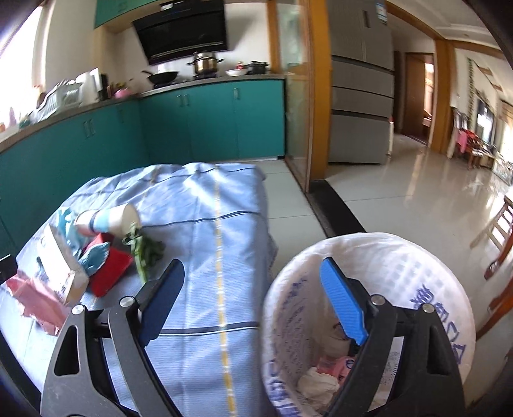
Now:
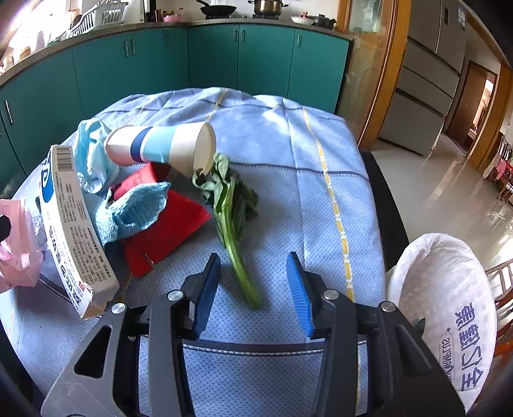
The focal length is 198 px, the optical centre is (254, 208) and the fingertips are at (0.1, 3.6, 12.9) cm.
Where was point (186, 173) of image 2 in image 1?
[120, 236]
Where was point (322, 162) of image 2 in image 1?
[217, 210]
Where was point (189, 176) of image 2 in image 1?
[122, 238]
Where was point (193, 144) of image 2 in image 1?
[120, 219]
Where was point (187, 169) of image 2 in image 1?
[120, 234]
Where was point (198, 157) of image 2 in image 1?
[126, 226]
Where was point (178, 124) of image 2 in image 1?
[122, 203]
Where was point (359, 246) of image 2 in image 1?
[232, 264]
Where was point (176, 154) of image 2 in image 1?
[112, 226]
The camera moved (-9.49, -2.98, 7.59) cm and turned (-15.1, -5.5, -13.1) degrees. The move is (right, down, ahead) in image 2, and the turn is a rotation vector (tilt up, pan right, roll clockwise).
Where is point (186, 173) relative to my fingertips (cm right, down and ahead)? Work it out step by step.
Same point in image 1: (120, 236)
Lens distortion: too large to triangulate
Estimated depth ≈ 14.6 cm
Right of the camera ≈ -5.3 cm
Down from the camera ≈ -2.7 cm
Offset = (right, down, depth) - fingertips = (-5.3, -2.7, 14.6) - (0.1, 3.6, 12.9) = (-5.4, -6.3, 1.7) cm
If I closed now, would that point be between the fingertips? no
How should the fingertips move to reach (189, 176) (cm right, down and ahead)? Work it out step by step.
Same point in image 1: (122, 238)
Lens distortion: too large to triangulate
Estimated depth ≈ 15.0 cm
Right of the camera ≈ -5.1 cm
Down from the camera ≈ -2.5 cm
Offset = (right, down, depth) - fingertips = (-5.1, -2.5, 15.0) - (0.1, 3.6, 12.9) = (-5.2, -6.1, 2.1) cm
If I closed now, would that point be between the fingertips? no
